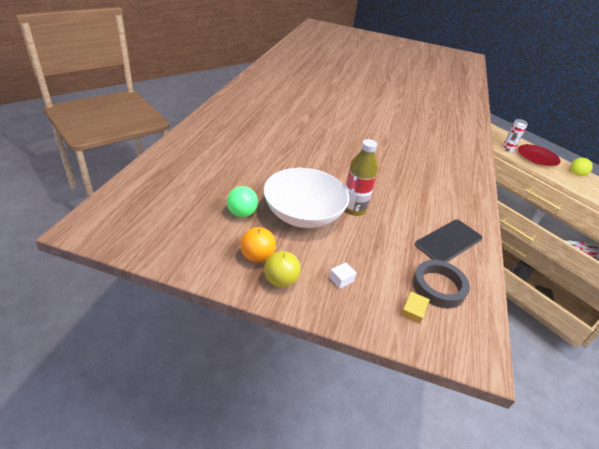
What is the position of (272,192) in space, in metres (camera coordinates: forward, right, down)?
(0.957, -0.061, -0.074)

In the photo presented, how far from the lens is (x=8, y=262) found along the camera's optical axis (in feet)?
5.931

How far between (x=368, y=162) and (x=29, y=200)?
76.47 inches

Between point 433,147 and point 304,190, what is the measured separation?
50.0 centimetres

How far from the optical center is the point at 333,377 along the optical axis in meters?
1.567

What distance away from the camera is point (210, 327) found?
1671mm

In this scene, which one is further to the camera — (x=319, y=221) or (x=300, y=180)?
(x=300, y=180)

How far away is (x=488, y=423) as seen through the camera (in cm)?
149.8

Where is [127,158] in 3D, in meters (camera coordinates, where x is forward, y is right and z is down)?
(2.488, -1.017, -0.391)

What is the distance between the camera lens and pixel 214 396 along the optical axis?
1.464 metres

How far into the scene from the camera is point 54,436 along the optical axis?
1312 mm

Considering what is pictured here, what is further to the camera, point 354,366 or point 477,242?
point 354,366

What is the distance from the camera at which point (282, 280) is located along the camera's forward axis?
2.472 ft

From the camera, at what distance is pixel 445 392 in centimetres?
157.1

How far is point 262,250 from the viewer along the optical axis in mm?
792

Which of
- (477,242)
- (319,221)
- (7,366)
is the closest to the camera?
(319,221)

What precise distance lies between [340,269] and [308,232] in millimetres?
143

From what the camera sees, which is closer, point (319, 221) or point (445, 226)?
point (319, 221)

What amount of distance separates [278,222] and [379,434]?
3.051 ft

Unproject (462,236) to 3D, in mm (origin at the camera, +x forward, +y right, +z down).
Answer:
(951, 370, 26)

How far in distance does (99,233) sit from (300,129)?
65.8cm

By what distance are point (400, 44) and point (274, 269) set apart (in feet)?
5.438

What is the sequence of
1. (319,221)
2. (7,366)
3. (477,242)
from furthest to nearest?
(7,366) > (477,242) > (319,221)
